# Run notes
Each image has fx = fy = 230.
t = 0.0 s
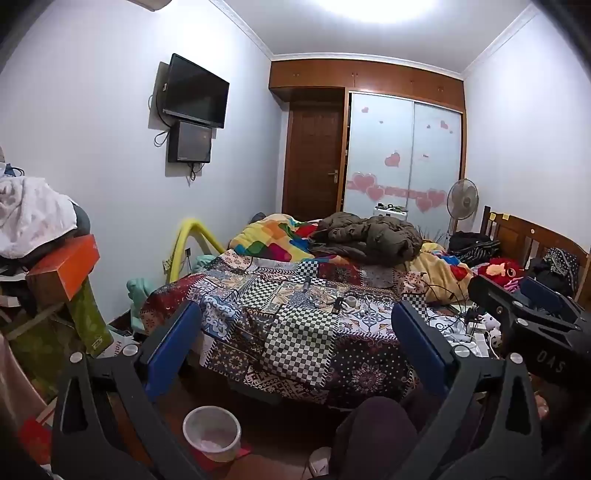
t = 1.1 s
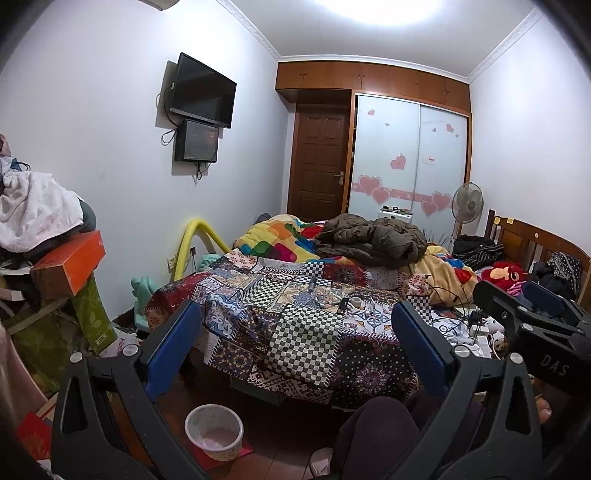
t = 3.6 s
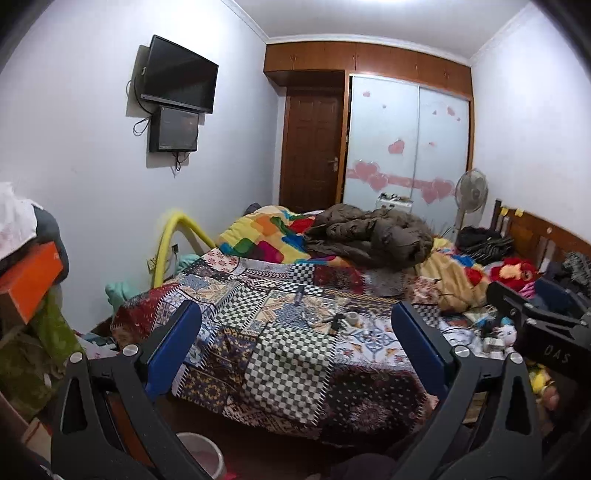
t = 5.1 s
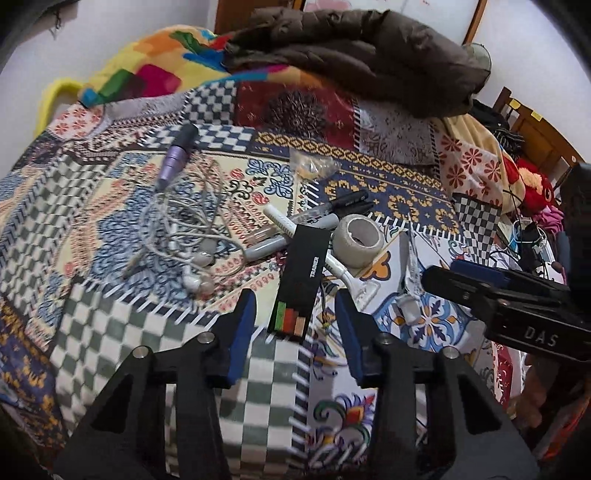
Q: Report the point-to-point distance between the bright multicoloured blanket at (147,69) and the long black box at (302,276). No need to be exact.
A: 0.6 m.
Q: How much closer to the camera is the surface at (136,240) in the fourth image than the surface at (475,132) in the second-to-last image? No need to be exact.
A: 1.7 m.
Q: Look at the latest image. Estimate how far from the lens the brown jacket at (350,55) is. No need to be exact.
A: 0.3 m.
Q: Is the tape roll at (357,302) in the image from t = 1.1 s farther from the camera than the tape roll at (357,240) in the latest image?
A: Yes.
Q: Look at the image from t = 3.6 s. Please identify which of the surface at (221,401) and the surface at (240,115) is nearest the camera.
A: The surface at (221,401).
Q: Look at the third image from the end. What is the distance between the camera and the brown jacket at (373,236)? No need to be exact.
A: 1.0 m.
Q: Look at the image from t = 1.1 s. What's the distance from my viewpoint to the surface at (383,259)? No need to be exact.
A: 1.0 m.
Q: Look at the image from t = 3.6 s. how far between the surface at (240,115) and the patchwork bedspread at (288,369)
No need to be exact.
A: 2.3 m.
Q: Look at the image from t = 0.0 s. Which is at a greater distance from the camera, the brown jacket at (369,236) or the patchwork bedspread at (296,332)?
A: The brown jacket.
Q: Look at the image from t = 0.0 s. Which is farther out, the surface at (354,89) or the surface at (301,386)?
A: The surface at (354,89).
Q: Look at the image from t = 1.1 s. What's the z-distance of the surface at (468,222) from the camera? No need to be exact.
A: 1.8 m.
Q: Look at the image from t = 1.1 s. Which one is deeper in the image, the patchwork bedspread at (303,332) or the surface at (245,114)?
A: The surface at (245,114).
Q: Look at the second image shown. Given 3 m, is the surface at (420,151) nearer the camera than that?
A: Yes.
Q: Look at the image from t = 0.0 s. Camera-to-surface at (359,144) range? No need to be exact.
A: 2.5 m.
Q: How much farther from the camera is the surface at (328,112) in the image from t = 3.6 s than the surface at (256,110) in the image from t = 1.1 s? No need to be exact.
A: 0.6 m.
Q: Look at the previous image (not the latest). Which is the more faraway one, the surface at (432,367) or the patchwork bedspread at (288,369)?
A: The patchwork bedspread at (288,369).
